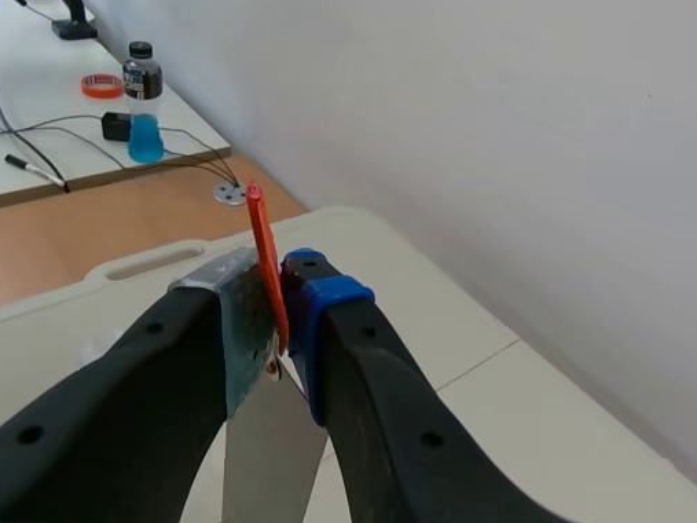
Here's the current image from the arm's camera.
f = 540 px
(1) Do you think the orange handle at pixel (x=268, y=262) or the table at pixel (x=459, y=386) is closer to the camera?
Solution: The orange handle.
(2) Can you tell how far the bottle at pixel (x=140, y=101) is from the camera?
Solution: 0.969 meters.
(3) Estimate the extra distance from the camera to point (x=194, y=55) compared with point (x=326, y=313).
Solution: 1.087 meters.
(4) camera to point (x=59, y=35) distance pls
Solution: 1.396 meters.
